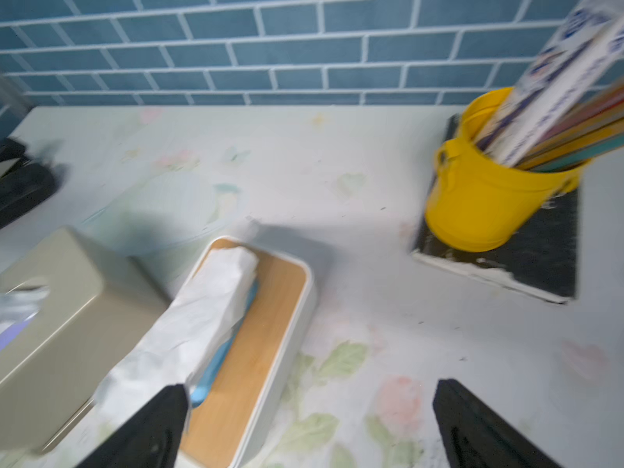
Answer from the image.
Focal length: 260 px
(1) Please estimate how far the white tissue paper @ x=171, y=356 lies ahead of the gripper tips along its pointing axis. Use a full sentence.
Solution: Projected onto the approach axis, the distance from the fingertips to the white tissue paper @ x=171, y=356 comes to 6.9cm.
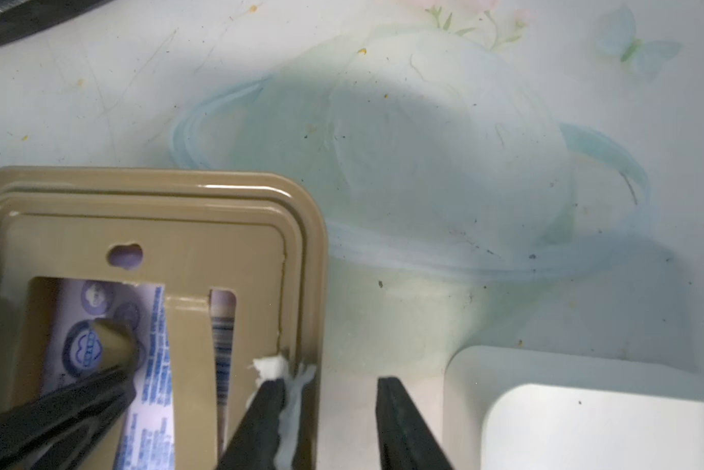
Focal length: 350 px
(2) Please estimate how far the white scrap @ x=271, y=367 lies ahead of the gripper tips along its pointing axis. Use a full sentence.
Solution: Projected onto the approach axis, the distance from the fingertips to the white scrap @ x=271, y=367 comes to 1.3cm.
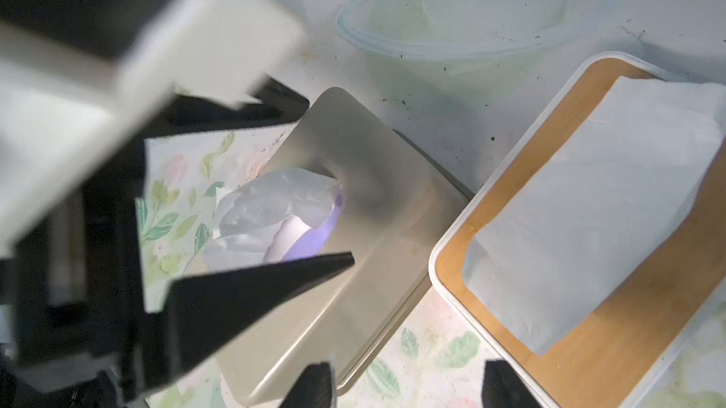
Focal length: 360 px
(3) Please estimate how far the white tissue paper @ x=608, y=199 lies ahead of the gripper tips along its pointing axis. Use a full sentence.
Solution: Projected onto the approach axis, the distance from the fingertips to the white tissue paper @ x=608, y=199 comes to 7.5cm.
